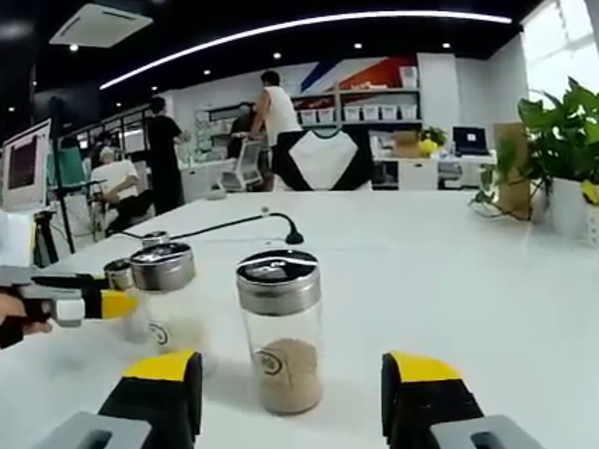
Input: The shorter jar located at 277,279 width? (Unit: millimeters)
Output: Something like 47 mm.
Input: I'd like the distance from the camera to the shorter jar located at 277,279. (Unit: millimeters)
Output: I'd say 167 mm.
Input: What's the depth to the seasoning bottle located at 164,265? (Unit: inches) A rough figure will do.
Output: 8 in from the camera.
